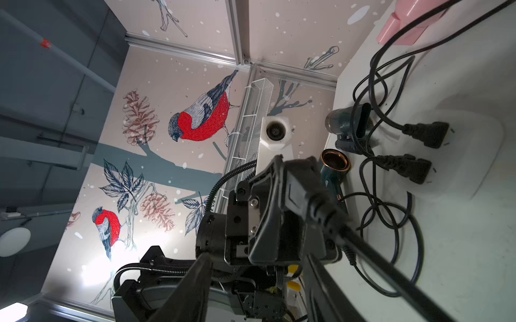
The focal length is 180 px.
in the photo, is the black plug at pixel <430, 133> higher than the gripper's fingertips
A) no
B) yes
B

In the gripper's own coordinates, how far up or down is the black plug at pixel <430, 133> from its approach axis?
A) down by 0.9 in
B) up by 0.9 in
B

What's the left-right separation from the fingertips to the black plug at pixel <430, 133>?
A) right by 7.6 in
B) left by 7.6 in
A

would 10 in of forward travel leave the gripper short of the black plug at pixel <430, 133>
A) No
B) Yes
A

